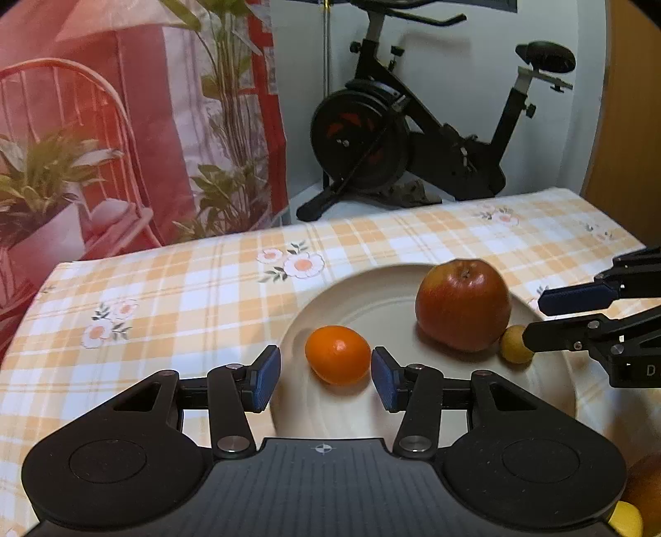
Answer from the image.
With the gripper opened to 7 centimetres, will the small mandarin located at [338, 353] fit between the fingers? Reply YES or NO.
YES
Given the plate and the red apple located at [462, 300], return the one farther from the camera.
the plate
